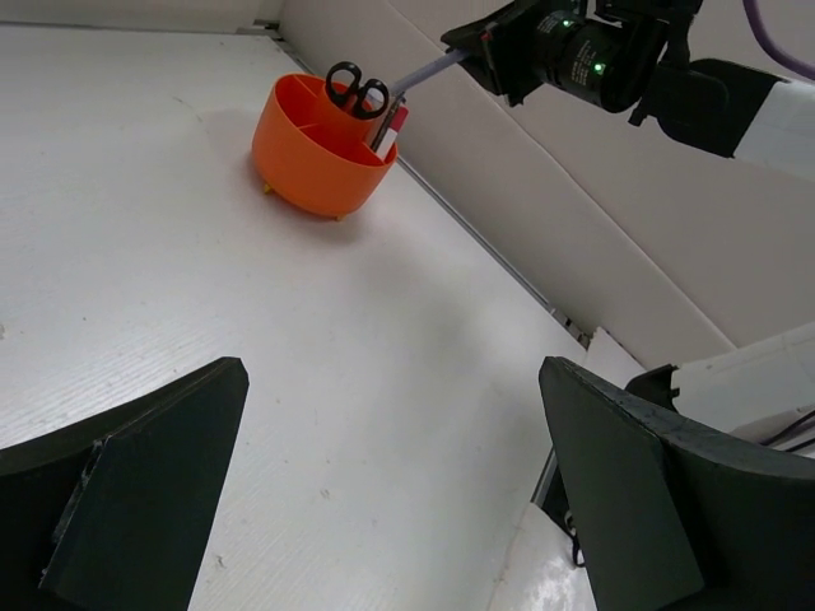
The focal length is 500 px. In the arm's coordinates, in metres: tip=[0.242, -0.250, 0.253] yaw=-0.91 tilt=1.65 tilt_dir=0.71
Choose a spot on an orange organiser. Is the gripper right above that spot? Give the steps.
Orange organiser: pixel (312, 158)
Going straight down, the gripper lands at: (189, 583)
Error right in the image ~ -0.010 m (measured in the arm's xy plane; from this camera angle, the point appears right of the landing spot)
Error up in the image ~ 0.367 m
Image right, in the arm's axes = (cos(yaw), sin(yaw)) = (cos(-0.91), sin(-0.91)) = (0.614, -0.790)
Image up, in the arm's axes = (-sin(yaw), cos(yaw)) = (0.790, 0.614)
Move = error right * image right + error up * image up = -0.010 * (0.614, -0.790) + 0.367 * (0.790, 0.614) = (0.284, 0.233) m
Target = tip + move = (0.242, -0.250) + (0.284, 0.233) = (0.526, -0.017) m
Length of the move = sqrt(0.284**2 + 0.233**2) = 0.367 m
Lined up (within 0.02 m)? 0.367 >= 0.02, so no
